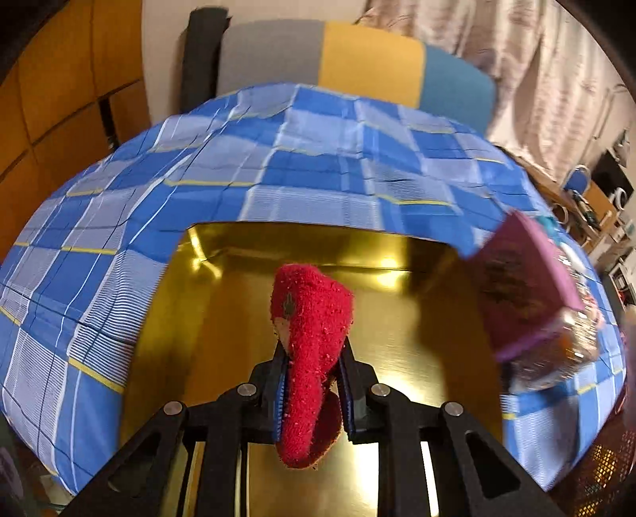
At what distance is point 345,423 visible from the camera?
7.0 centimetres

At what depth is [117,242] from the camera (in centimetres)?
25.7

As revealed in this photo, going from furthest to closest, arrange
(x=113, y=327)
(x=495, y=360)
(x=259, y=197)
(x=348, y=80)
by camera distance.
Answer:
(x=348, y=80), (x=259, y=197), (x=113, y=327), (x=495, y=360)

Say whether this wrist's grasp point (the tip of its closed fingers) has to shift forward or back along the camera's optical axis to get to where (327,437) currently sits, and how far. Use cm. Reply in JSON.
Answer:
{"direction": "back", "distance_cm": 4.7}

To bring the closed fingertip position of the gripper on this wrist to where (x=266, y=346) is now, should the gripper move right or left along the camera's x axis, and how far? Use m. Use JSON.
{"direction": "left", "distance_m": 0.040}

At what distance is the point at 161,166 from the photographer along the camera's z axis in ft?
1.22

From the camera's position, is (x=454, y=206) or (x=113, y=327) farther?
(x=454, y=206)

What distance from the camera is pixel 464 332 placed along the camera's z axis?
19.6 centimetres

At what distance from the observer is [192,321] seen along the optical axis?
211 mm

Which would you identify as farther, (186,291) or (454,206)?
(454,206)

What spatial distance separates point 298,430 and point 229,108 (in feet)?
2.40

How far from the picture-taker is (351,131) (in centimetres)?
48.4

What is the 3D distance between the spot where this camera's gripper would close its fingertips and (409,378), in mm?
123

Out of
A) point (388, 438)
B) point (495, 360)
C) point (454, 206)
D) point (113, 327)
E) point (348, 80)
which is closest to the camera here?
point (388, 438)

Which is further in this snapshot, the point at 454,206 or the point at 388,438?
the point at 454,206

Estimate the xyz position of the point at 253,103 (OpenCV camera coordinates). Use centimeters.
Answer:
(-16.4, -48.3, 53.7)

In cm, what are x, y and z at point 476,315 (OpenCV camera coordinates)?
(14.8, 3.4, 18.3)

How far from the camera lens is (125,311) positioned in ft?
0.67

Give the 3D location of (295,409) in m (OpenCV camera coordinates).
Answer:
(-0.006, 0.048, 0.079)

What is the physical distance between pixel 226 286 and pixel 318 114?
1.555 ft

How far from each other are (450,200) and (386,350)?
331 mm

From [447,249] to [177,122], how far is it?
0.68 meters

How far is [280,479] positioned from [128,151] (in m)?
0.72

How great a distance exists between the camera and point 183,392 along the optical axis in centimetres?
17.1

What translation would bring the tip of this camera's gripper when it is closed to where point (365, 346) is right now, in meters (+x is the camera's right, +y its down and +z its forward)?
(0.049, 0.028, 0.082)

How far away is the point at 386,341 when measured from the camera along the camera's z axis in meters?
0.22

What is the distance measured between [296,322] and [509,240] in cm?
19.2
